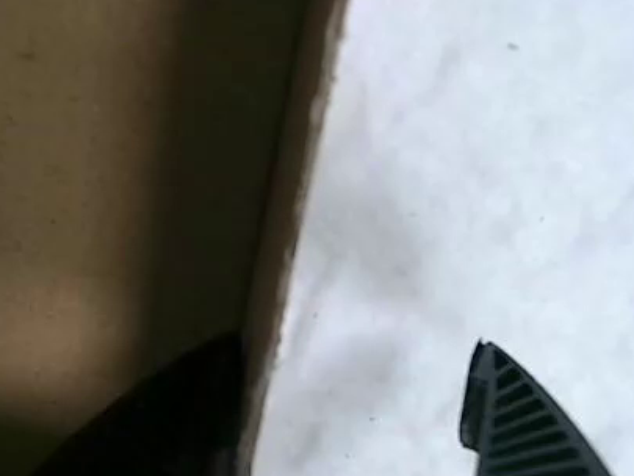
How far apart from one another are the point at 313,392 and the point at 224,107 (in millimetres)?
57

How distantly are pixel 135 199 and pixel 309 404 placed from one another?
0.052 meters

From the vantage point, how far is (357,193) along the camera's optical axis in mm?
131

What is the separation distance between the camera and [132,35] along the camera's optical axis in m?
0.124

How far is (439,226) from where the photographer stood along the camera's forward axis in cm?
13.2

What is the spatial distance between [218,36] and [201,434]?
0.220 feet

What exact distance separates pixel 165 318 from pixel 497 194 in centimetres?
6.7

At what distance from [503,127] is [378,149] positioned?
0.022m

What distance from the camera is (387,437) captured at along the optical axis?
0.141 m

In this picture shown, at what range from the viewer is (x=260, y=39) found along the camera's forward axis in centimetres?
12.4

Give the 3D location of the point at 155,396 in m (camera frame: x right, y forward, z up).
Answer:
(-0.026, 0.113, -0.026)

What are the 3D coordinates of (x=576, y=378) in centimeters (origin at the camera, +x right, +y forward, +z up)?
(5.1, 13.9, -2.8)

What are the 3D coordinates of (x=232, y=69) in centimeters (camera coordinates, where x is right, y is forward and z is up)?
(-1.5, 12.5, 2.9)

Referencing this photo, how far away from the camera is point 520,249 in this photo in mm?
133

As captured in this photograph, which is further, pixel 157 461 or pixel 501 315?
pixel 501 315

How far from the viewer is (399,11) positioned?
0.124 meters

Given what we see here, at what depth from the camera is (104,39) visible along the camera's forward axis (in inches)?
4.88

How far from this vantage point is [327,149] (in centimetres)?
12.9

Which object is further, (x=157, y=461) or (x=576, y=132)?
(x=576, y=132)
